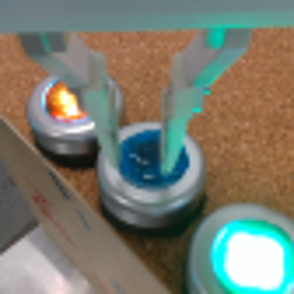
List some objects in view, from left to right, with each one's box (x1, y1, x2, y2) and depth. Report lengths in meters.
- cardboard box: [0, 119, 168, 294]; 0.356 m
- round silver push light: [28, 77, 122, 158]; 0.246 m
- round silver push light: [98, 122, 206, 228]; 0.209 m
- round silver push light: [186, 203, 294, 294]; 0.189 m

